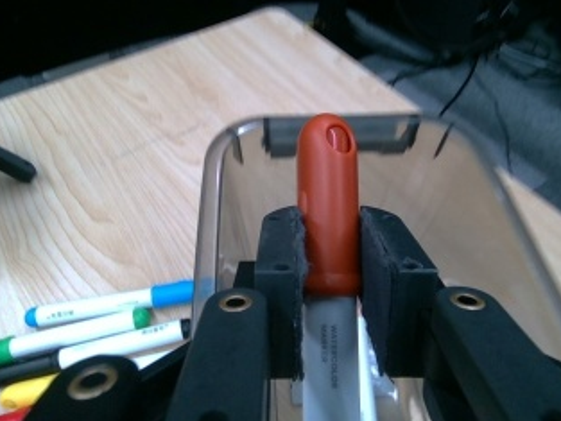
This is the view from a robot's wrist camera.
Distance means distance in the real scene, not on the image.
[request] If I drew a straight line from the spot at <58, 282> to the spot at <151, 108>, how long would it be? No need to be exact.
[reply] ~0.21m.
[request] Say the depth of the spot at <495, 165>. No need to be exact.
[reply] ~0.22m.
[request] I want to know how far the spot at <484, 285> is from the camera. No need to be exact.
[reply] ~0.22m.
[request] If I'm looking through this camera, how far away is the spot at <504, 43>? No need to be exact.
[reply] ~1.62m.
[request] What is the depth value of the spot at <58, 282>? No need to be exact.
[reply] ~0.31m.
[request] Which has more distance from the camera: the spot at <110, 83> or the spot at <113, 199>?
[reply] The spot at <110, 83>.
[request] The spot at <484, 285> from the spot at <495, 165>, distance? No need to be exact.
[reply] ~0.07m.
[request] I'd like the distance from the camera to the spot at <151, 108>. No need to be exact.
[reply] ~0.43m.
